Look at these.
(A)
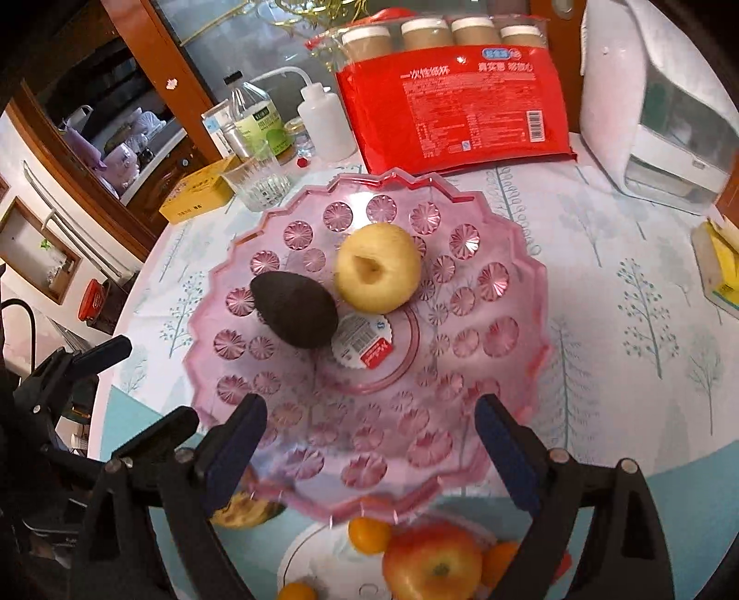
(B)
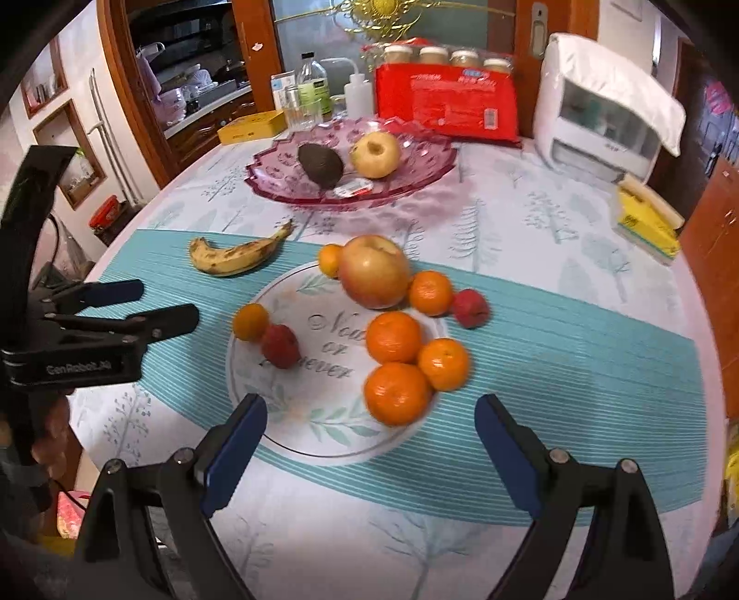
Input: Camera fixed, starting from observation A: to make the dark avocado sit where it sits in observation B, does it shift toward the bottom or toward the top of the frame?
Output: toward the top
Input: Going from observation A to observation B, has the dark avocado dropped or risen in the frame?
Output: risen
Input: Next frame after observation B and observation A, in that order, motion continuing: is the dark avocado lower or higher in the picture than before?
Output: lower
